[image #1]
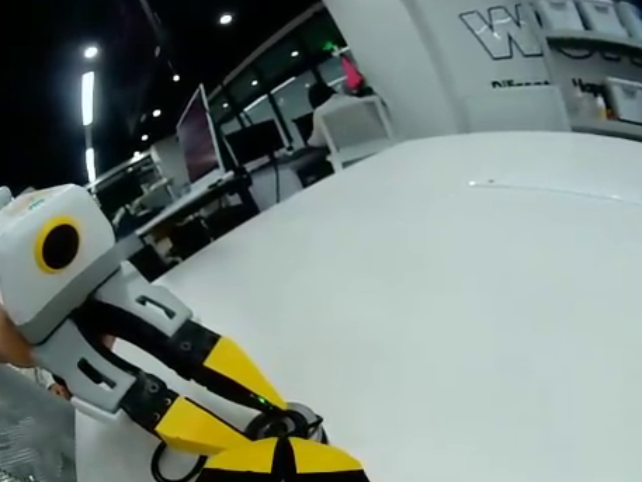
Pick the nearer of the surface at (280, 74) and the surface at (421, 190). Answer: The surface at (421, 190)
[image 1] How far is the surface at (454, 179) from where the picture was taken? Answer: 45.7 cm
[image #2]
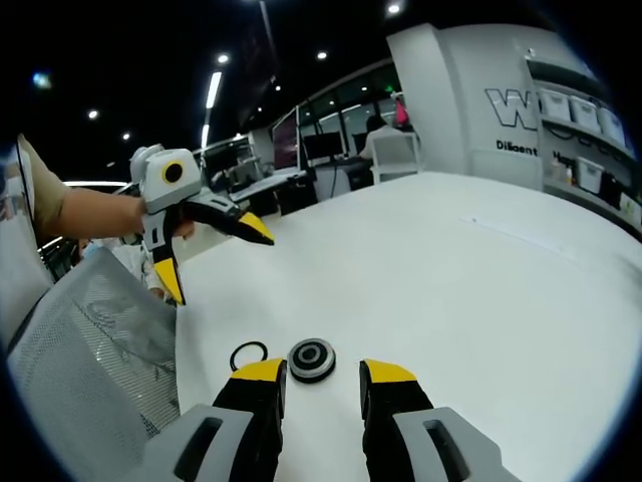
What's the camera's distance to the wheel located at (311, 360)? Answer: 16.6 cm
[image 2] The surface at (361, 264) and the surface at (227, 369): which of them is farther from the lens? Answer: The surface at (361, 264)
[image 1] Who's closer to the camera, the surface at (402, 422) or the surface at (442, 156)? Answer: The surface at (402, 422)
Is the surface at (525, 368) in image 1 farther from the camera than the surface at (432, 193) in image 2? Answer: No
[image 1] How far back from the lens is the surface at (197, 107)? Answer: 64.8 cm
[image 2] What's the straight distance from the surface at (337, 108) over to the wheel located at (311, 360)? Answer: 426.2 cm
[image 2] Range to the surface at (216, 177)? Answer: 307.4 cm
